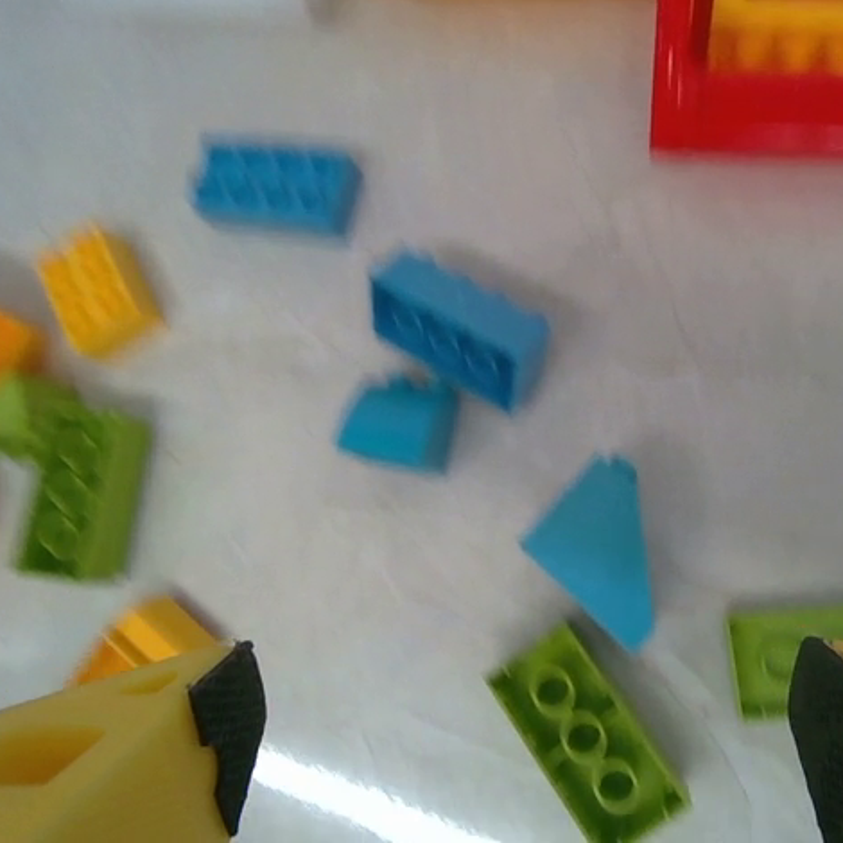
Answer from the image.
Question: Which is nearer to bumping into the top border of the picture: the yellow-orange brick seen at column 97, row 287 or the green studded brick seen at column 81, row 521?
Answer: The yellow-orange brick

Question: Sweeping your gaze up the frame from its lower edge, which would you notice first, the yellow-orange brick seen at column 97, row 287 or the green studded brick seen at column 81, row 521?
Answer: The green studded brick

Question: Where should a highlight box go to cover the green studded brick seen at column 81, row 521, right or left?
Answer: Left

